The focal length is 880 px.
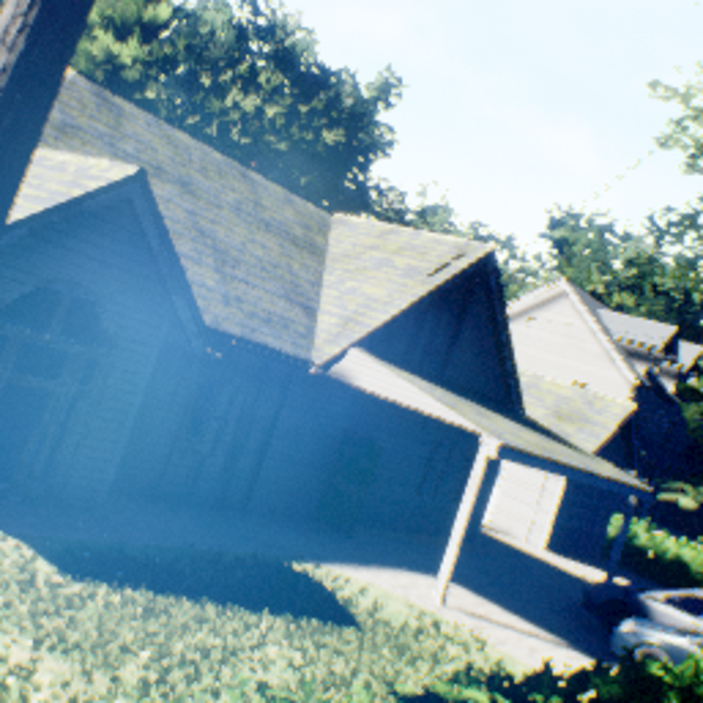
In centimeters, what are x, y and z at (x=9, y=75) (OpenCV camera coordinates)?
(-216, -175, 515)

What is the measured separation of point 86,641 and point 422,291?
13.8 metres

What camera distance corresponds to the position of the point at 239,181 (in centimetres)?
2226

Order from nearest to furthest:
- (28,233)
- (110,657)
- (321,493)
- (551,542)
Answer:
(110,657) < (28,233) < (321,493) < (551,542)

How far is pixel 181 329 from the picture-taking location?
1477 cm

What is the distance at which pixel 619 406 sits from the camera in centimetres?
3347

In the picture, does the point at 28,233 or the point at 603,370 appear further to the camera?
the point at 603,370

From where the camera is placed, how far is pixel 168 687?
30.2ft

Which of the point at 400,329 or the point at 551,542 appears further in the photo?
the point at 551,542

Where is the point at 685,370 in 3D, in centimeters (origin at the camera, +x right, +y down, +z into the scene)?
(1948, 74, 5576)

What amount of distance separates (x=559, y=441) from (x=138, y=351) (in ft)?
43.6

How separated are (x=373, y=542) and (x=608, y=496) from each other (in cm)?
1662

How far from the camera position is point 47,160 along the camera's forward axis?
13628mm

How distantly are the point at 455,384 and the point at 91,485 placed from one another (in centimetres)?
1231

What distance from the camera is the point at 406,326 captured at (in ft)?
72.5

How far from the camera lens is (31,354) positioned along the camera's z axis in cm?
1301

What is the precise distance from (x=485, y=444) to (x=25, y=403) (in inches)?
348

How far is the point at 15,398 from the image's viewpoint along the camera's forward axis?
42.7ft

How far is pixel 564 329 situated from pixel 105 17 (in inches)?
1319

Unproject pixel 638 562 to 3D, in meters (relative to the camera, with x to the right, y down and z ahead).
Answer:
(10.97, 7.94, 37.49)

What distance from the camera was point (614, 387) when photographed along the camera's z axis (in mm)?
48878

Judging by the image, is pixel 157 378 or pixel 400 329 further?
pixel 400 329

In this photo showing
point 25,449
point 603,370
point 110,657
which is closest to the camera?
point 110,657
